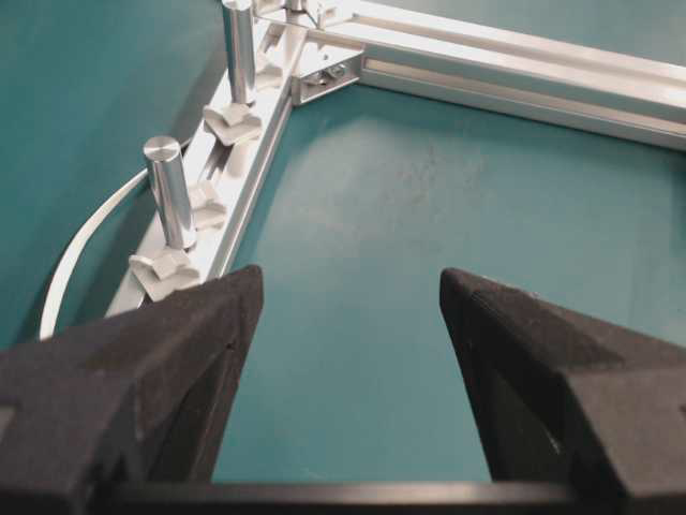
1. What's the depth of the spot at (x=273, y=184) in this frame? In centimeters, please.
Estimated at 31.7 cm.
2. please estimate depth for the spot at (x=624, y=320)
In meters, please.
I'd estimate 0.288 m.
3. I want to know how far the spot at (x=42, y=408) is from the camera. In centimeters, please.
8.9 cm or so.
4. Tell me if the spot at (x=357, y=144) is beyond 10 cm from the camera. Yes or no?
Yes.
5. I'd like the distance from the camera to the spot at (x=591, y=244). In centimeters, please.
It's about 31.0 cm away.
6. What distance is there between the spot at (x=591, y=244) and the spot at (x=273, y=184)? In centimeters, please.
Roughly 14.8 cm in a straight line.
